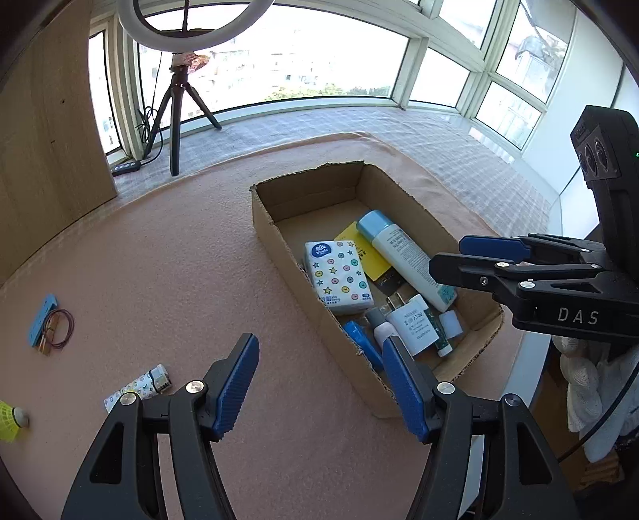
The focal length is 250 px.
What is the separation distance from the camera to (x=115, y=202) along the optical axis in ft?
0.948

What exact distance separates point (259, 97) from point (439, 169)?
1.588 feet

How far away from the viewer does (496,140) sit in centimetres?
97.9

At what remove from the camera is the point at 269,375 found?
20.1 centimetres

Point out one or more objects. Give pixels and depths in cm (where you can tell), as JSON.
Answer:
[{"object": "blue round lid", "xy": [362, 340]}, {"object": "small white roll", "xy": [451, 324], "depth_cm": 23.7}, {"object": "tripod", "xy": [176, 120], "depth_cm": 29.8}, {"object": "patterned lighter", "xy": [138, 388], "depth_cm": 15.7}, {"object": "yellow shuttlecock", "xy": [10, 416]}, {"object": "open cardboard box", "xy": [264, 224], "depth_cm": 23.6}]

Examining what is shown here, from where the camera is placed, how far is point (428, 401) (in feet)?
0.224

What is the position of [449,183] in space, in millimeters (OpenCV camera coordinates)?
(279, -195, 460)

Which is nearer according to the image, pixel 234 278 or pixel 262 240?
pixel 234 278

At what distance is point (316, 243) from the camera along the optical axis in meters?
0.248

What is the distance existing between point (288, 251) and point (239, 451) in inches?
6.94

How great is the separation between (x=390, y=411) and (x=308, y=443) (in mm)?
75

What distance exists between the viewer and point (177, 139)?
316mm

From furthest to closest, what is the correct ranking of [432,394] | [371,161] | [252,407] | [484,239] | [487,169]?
[487,169], [371,161], [252,407], [484,239], [432,394]

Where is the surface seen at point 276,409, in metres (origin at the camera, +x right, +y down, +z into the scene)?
(-0.038, 0.116, 0.185)

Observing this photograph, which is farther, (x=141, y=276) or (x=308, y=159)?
(x=308, y=159)

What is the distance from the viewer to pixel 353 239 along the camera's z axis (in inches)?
11.53

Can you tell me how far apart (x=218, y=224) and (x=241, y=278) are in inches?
3.50

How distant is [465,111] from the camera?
106.7 cm
